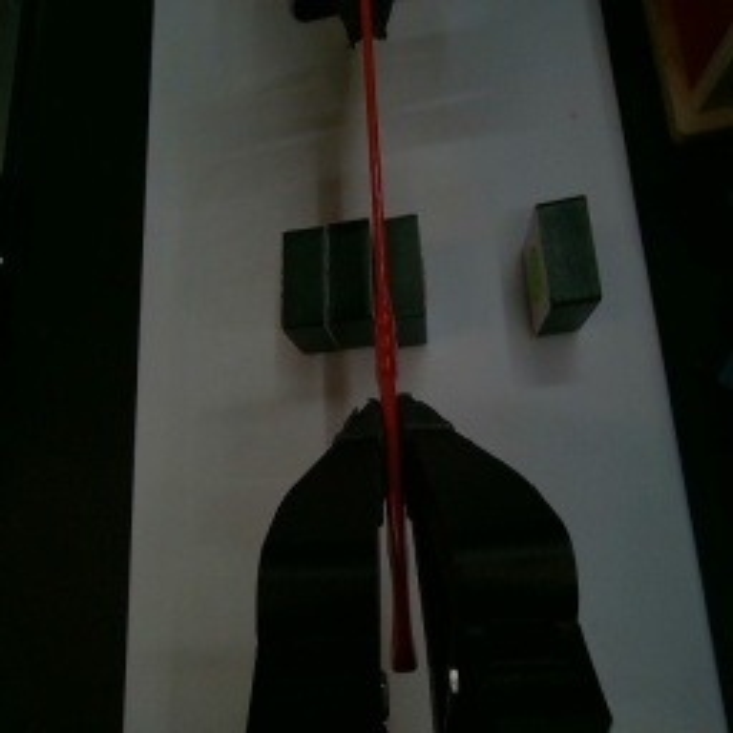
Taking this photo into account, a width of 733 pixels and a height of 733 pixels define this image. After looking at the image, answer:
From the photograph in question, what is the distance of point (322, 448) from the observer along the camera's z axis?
0.222m

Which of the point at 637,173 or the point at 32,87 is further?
the point at 32,87

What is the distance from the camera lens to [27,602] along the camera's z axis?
0.758ft

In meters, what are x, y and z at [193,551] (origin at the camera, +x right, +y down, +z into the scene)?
(-0.088, 0.069, 0.223)

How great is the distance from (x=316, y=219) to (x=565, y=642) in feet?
0.682

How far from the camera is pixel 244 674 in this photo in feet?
0.689

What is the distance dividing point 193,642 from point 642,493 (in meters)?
0.216

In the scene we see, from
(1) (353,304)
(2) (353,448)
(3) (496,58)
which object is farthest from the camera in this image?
(3) (496,58)

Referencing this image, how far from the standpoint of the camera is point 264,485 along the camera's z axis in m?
0.223

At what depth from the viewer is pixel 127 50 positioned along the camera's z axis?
286 mm

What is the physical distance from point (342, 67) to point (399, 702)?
0.832 feet

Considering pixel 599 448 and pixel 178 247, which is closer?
pixel 599 448

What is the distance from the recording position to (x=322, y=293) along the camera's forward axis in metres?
0.201

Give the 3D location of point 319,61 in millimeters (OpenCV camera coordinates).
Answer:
(-30, -135, 263)

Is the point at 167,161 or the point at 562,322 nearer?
the point at 562,322

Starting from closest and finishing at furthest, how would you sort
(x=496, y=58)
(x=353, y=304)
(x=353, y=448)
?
1. (x=353, y=448)
2. (x=353, y=304)
3. (x=496, y=58)

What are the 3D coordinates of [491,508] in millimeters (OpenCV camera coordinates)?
(22, 19, 80)

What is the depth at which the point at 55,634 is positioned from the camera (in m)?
0.226

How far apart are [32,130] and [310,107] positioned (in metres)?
0.184

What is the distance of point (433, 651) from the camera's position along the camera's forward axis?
0.103 m

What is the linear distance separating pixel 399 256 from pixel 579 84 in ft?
0.426

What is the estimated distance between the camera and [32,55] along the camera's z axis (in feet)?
0.971

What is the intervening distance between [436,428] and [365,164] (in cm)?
16.7
